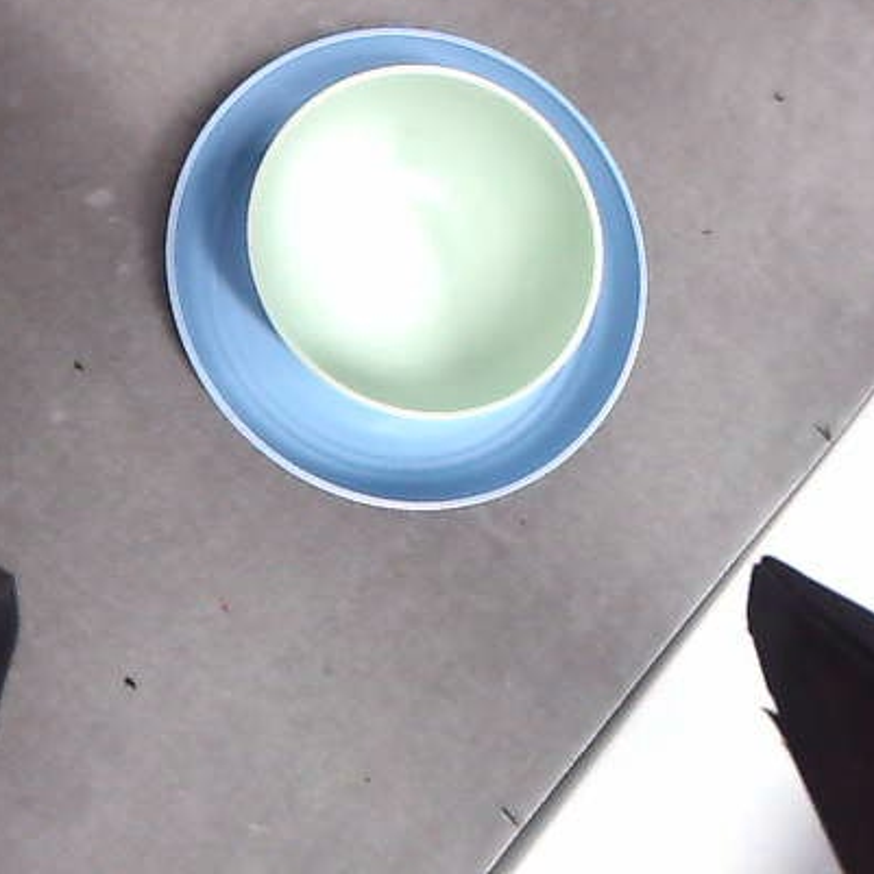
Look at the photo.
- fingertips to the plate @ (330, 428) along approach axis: 25.9 cm
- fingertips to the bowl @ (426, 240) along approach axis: 30.7 cm
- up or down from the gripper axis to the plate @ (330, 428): down
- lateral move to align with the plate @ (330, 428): 2.4 cm to the left
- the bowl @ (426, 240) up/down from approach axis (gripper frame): 3.2 cm down
